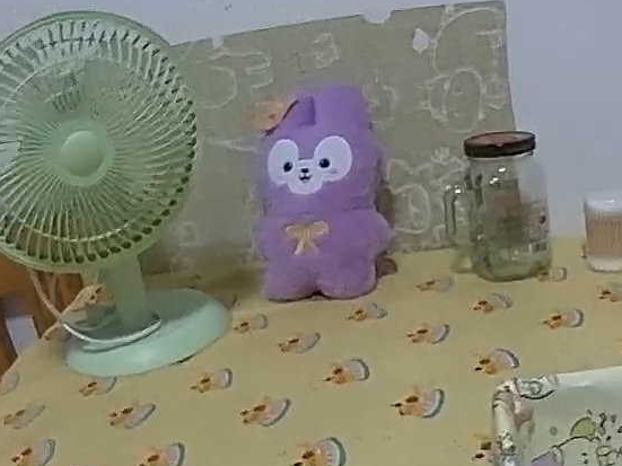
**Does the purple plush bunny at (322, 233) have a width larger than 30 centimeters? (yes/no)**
No.

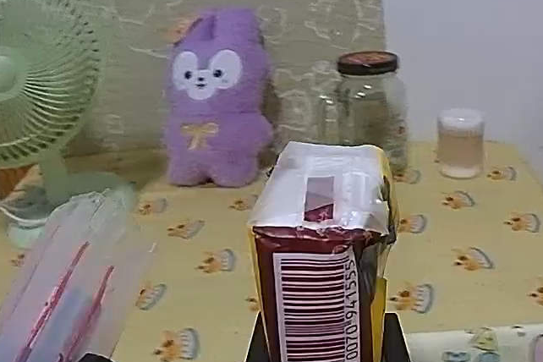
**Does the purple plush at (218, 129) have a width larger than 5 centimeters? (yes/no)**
Yes.

